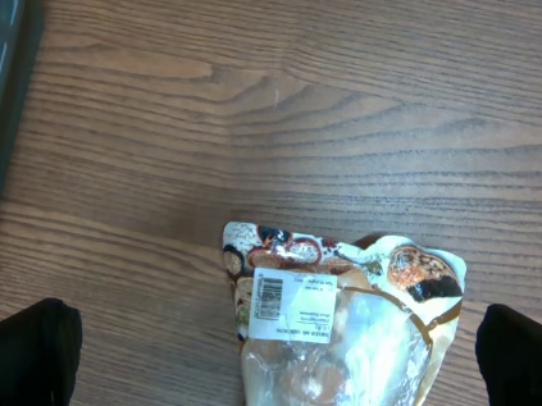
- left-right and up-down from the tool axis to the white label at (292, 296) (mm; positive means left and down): [-11, 96]
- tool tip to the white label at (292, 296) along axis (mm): 114
